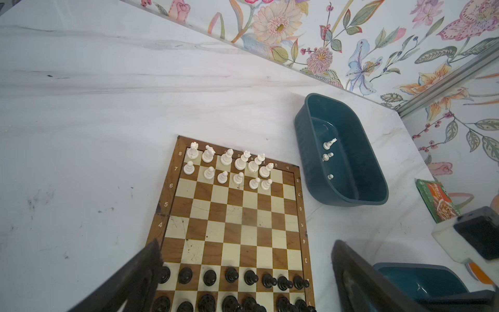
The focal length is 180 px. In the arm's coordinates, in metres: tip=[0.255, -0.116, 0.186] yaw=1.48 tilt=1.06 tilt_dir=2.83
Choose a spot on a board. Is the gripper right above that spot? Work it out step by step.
Board: pixel (219, 226)
Where the gripper would land: (199, 261)
Error right in the picture ≈ 0.023 m
Error up in the picture ≈ 0.040 m
Picture right, in the arm's axes = (cos(yaw), sin(yaw)) = (cos(1.48), sin(1.48)) = (0.091, 0.996)
Picture up, in the arm's axes = (-sin(yaw), cos(yaw)) = (-0.996, 0.091)
Move = error right × picture right + error up × picture up = 0.023 × (0.091, 0.996) + 0.040 × (-0.996, 0.091) = (-0.038, 0.027) m
New position = tip + move = (0.255, -0.116) + (-0.038, 0.027) = (0.217, -0.089) m
Length of the move = √((-0.038)² + 0.027²) = 0.047 m
Lined up (within 0.02 m)? 0.047 ≥ 0.02, so no
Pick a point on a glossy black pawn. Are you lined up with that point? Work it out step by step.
Glossy black pawn: pixel (269, 282)
Where the gripper would land: (199, 261)
Error right in the picture ≈ 0.094 m
Error up in the picture ≈ -0.022 m
Picture right, in the arm's axes = (cos(yaw), sin(yaw)) = (cos(1.48), sin(1.48)) = (0.091, 0.996)
Picture up, in the arm's axes = (-sin(yaw), cos(yaw)) = (-0.996, 0.091)
Move = error right × picture right + error up × picture up = 0.094 × (0.091, 0.996) + (-0.022) × (-0.996, 0.091) = (0.030, 0.092) m
New position = tip + move = (0.255, -0.116) + (0.030, 0.092) = (0.285, -0.024) m
Length of the move = √(0.030² + 0.092²) = 0.097 m
Lined up (within 0.02 m)? 0.097 ≥ 0.02, so no
